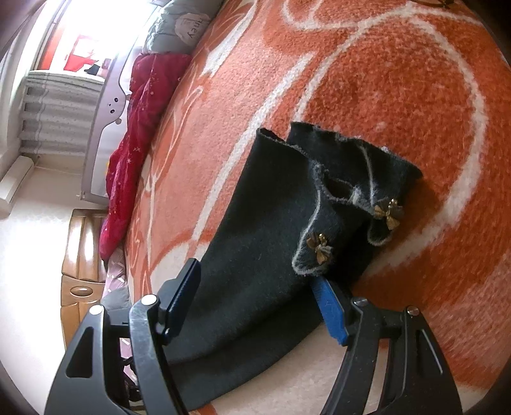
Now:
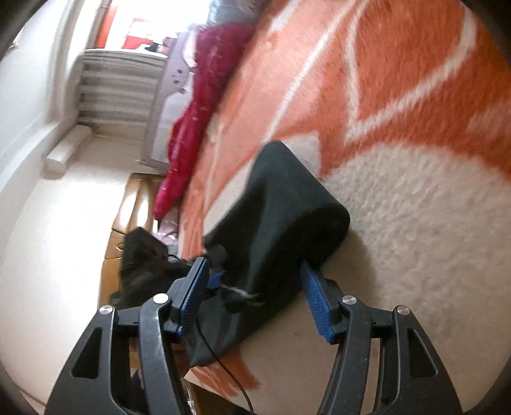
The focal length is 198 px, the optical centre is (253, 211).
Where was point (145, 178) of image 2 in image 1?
[87, 215]
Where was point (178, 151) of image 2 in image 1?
[116, 193]
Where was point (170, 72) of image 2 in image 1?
[107, 101]
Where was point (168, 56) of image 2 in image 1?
[105, 82]
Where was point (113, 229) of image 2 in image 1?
[63, 273]
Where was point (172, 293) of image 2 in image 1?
on the gripper
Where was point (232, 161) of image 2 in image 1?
[168, 230]
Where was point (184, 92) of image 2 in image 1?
[120, 122]
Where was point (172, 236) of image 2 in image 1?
[122, 279]
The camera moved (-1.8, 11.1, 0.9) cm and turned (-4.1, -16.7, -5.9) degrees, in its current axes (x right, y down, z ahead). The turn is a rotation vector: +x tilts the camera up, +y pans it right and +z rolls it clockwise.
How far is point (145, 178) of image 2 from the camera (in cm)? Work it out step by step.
In image 1: (87, 215)
Lens distortion: too large to triangulate
Estimated depth ≈ 183.5 cm
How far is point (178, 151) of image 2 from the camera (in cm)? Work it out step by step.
In image 1: (116, 193)
Lens distortion: too large to triangulate
Estimated depth ≈ 105.0 cm
